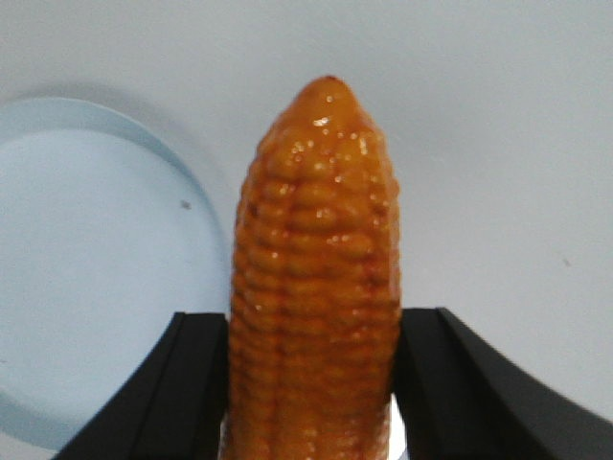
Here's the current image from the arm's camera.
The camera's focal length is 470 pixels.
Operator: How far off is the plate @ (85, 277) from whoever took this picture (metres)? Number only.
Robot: 0.263
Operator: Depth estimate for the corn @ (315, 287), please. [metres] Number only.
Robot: 0.093
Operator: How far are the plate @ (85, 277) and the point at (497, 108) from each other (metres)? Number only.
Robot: 0.238
